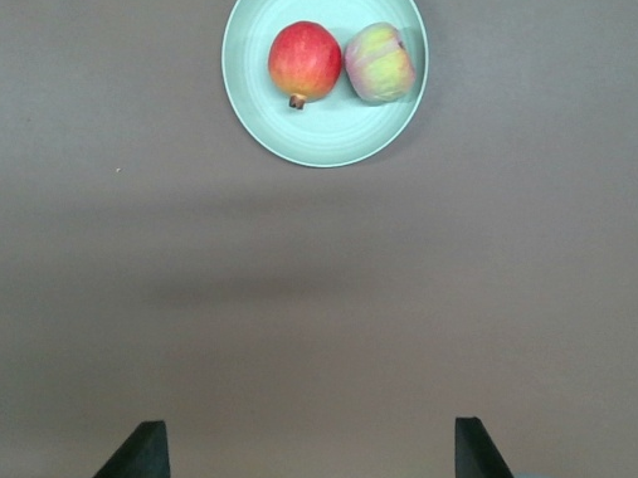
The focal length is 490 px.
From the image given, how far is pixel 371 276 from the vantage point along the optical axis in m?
0.605

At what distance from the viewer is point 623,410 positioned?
0.611 metres

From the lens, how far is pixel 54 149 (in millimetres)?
611

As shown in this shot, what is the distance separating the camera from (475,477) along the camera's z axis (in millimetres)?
120

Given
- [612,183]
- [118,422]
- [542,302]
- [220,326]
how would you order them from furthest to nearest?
[118,422] > [220,326] > [542,302] > [612,183]

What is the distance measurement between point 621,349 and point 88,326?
694 millimetres

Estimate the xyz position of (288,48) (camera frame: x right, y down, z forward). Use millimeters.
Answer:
(-30, -191, 493)

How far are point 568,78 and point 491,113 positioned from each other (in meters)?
0.090

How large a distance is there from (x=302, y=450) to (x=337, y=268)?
270 mm

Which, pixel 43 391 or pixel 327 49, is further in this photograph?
pixel 43 391

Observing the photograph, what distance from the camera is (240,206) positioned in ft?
1.979

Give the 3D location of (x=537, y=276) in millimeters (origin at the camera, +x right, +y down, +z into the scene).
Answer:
(269, 46, 583)

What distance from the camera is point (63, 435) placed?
0.702m

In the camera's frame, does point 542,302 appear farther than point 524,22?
Yes

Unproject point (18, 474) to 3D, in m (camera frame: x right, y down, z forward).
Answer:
(-0.441, 0.347, 0.725)

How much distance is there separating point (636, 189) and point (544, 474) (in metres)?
0.400

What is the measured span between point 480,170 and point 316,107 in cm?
20.4

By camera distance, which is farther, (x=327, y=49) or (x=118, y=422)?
(x=118, y=422)

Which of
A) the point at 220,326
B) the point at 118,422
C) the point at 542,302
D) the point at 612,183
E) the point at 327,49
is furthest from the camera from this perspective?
the point at 118,422

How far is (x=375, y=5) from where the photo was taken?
1.753ft

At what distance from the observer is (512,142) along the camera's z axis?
55.2 cm

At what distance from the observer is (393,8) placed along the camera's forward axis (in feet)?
1.743

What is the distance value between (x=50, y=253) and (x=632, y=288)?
2.410 feet
